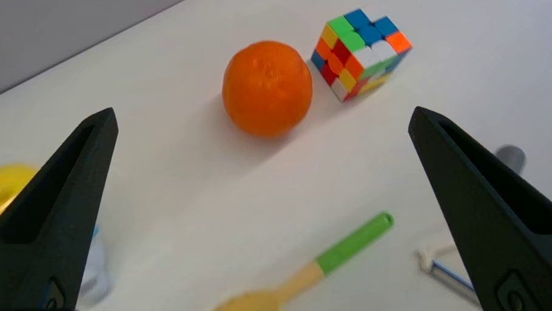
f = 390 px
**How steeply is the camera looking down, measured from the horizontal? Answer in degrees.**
around 66 degrees

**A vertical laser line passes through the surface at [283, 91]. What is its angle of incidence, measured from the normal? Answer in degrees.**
around 44 degrees

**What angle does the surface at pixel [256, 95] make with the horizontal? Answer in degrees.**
around 52 degrees

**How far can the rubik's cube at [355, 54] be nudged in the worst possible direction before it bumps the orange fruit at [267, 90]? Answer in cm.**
around 4.5 centimetres

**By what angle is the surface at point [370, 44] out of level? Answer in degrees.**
around 1 degree

